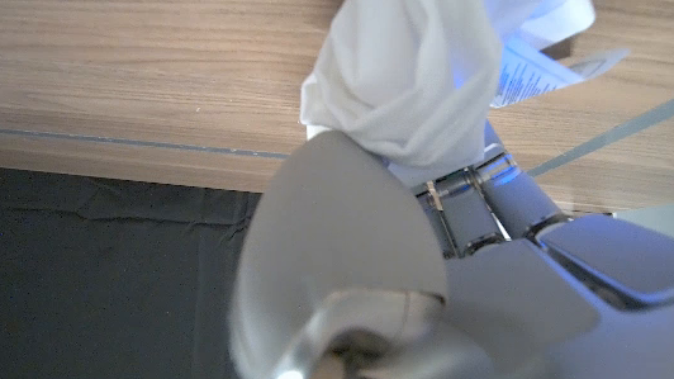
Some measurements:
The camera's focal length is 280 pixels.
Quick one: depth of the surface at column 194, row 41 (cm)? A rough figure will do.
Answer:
16 cm
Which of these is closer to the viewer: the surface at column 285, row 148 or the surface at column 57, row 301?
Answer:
the surface at column 285, row 148
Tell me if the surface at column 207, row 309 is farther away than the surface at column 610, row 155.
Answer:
yes
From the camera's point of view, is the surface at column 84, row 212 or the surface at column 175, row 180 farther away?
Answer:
the surface at column 84, row 212
